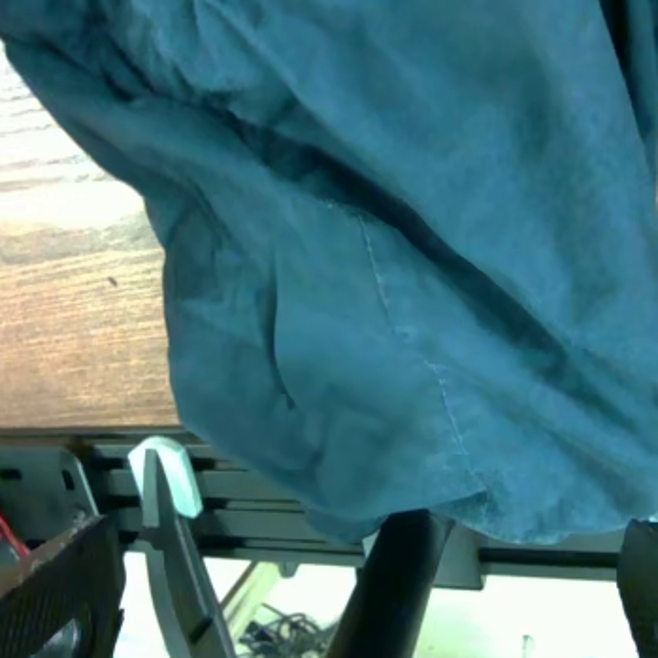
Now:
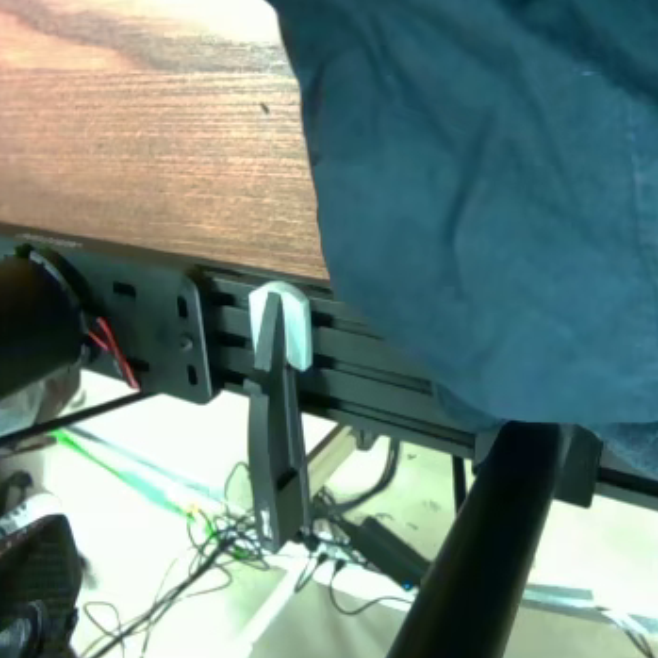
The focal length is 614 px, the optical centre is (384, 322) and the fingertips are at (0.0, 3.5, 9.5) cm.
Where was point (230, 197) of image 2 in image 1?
[100, 365]
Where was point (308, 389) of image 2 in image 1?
[207, 533]
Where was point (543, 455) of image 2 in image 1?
[419, 547]
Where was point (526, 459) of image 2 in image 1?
[404, 553]
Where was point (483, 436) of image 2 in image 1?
[367, 541]
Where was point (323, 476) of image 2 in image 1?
[246, 616]
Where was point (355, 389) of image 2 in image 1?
[249, 523]
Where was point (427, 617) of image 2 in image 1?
out of view
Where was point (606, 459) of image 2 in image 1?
[479, 539]
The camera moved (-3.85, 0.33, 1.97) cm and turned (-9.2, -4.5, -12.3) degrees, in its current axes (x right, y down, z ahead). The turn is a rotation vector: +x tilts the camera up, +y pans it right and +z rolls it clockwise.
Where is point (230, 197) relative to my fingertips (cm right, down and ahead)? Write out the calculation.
In image 1: (100, 365)
Lens distortion: small
Without the rotation = (100, 365) rotated by (9.2, 4.5, 12.3) degrees = (162, 212)
Parallax in x = 162 - 230 = -68 px
Pixels from centre = 162 - 384 = -222 px
Depth = (focal length * move right - pixels from centre * move ahead) / parallax = (614 * (-3.85) - (-222) * 1.97) / (-68) = (-2363.9 - (-437.34)) / (-68) = -1926.56 / (-68) = 28.3 cm
Right of the camera = (x - centre x) * depth / focal length = (230 - 384) * 28.3 / 614 = -7.1 cm
Down from the camera = (y - centre y) * depth / focal length = (197 - 322) * 28.3 / 614 = -5.8 cm
Offset = (right, down, depth) - fingertips = (-7.1, -5.8, 28.3) - (0.0, 3.5, 9.5) = (-7.1, -9.3, 18.8) cm
Between the fingers? no
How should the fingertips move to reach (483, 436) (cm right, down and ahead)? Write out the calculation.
In image 1: (367, 541)
Lens distortion: small
Without the rotation = (367, 541) rotated by (9.2, 4.5, 12.3) degrees = (381, 432)
Parallax in x = 381 - 483 = -102 px
Pixels from centre = 381 - 384 = -3 px
Depth = (focal length * move right - pixels from centre * move ahead) / parallax = (614 * (-3.85) - (-3) * 1.97) / (-102) = (-2363.9 - (-5.91)) / (-102) = -2357.99 / (-102) = 23.1 cm
Right of the camera = (x - centre x) * depth / focal length = (483 - 384) * 23.1 / 614 = 3.7 cm
Down from the camera = (y - centre y) * depth / focal length = (436 - 322) * 23.1 / 614 = 4.3 cm
Offset = (right, down, depth) - fingertips = (3.7, 4.3, 23.1) - (0.0, 3.5, 9.5) = (3.7, 0.8, 13.6) cm
Between the fingers? no
